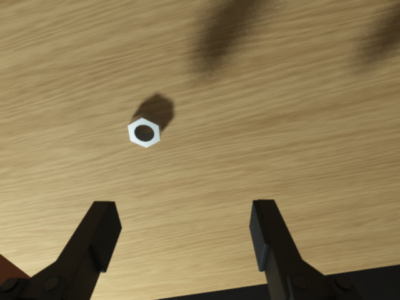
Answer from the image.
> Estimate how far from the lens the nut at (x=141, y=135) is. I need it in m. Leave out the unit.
0.157
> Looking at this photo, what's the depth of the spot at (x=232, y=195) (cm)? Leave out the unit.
19.8
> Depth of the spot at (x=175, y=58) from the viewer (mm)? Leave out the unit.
134
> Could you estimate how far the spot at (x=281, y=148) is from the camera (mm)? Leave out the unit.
172
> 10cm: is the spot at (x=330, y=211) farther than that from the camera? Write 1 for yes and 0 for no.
1
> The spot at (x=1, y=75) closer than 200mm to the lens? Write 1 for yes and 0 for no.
1
